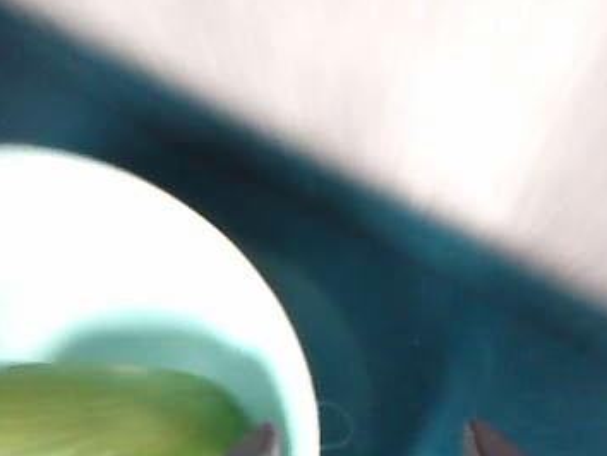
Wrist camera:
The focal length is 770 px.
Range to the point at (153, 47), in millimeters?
224
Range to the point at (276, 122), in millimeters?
215
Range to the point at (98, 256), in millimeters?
202
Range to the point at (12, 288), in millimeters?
207
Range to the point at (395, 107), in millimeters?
212
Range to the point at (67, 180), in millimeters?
184
